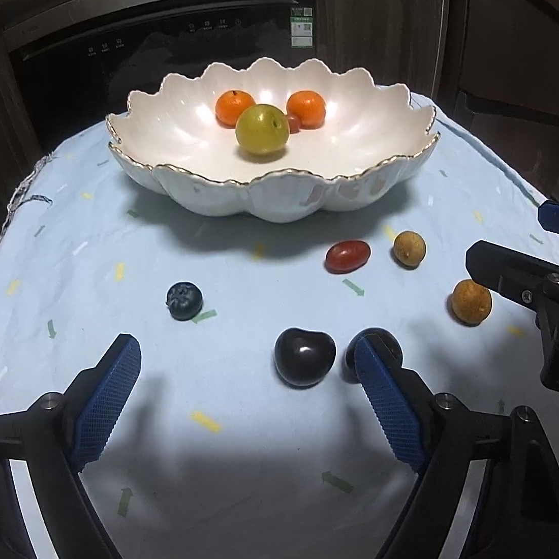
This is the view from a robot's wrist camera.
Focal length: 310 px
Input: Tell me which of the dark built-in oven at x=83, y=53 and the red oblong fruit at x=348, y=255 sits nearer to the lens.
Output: the red oblong fruit
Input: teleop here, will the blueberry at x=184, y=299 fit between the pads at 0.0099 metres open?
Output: no
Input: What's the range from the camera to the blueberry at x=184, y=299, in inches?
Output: 7 inches
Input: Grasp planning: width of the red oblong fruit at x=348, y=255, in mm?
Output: 20 millimetres
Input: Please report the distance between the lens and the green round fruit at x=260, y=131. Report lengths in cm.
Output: 25 centimetres
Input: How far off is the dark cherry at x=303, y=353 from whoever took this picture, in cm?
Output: 13 centimetres
